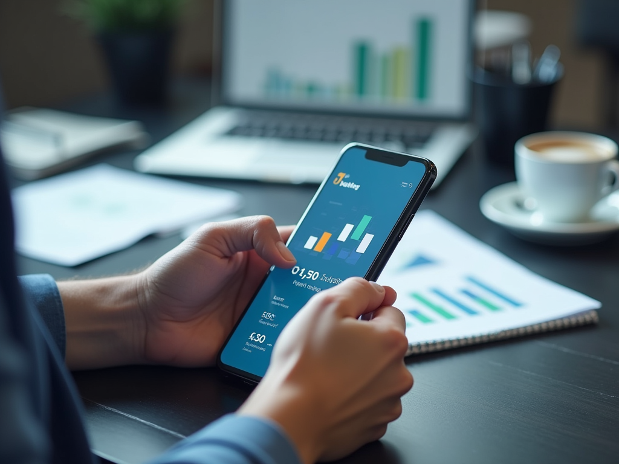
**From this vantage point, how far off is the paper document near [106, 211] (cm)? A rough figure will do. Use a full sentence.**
The paper document near [106, 211] lies at roughly 110 centimetres from the camera.

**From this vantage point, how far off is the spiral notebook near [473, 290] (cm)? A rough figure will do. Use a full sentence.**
The spiral notebook near [473, 290] lies at roughly 91 centimetres from the camera.

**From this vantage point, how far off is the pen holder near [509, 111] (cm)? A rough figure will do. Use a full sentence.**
The pen holder near [509, 111] lies at roughly 117 centimetres from the camera.

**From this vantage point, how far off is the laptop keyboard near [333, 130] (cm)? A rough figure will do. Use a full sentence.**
The laptop keyboard near [333, 130] lies at roughly 128 centimetres from the camera.

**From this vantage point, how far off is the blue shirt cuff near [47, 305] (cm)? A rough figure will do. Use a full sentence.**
The blue shirt cuff near [47, 305] lies at roughly 83 centimetres from the camera.

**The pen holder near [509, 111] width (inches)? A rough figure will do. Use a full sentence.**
The pen holder near [509, 111] is approximately 4 inches in width.

